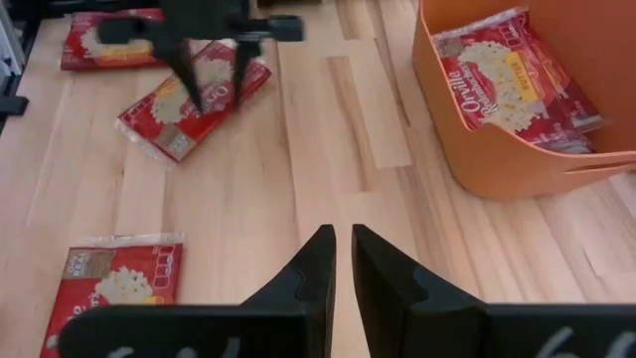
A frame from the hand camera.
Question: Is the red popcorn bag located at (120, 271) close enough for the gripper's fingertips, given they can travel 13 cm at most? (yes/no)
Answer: No.

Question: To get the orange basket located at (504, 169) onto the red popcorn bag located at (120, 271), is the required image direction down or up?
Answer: Down.

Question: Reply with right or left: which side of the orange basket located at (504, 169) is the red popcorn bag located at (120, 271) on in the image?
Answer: Left.

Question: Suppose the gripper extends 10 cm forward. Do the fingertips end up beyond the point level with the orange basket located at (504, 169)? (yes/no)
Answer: No.

